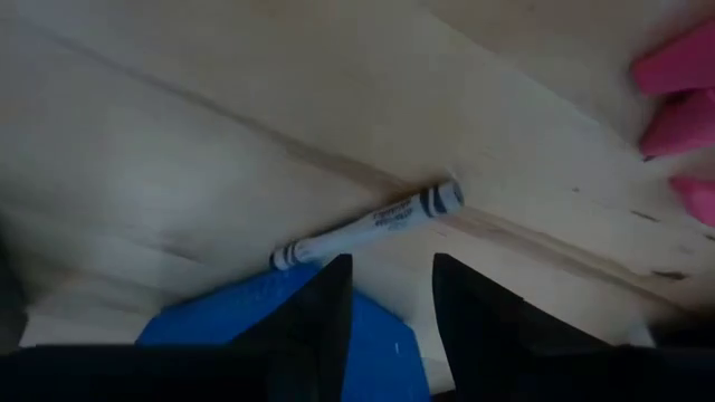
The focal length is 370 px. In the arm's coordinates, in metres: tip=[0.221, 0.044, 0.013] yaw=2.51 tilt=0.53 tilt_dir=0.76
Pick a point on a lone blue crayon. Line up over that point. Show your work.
Lone blue crayon: pixel (369, 227)
Spot straight below the gripper: (398, 226)
Error right in the picture: about -0.010 m
Error up in the picture: about -0.003 m
Picture right, in the arm's axes = (cos(yaw), sin(yaw)) = (cos(2.51), sin(2.51)) = (-0.807, 0.590)
Picture up, in the arm's axes = (-sin(yaw), cos(yaw)) = (-0.590, -0.807)
Move = error right * picture right + error up * picture up = -0.010 * (-0.807, 0.590) + (-0.003) * (-0.590, -0.807) = (0.010, -0.003) m
Target = tip + move = (0.221, 0.044) + (0.010, -0.003) = (0.231, 0.041) m
Distance to move = sqrt(0.010^2 + (-0.003)^2) = 0.010 m
Lined up to begin with (within 0.02 m)? 0.010 < 0.02, so yes
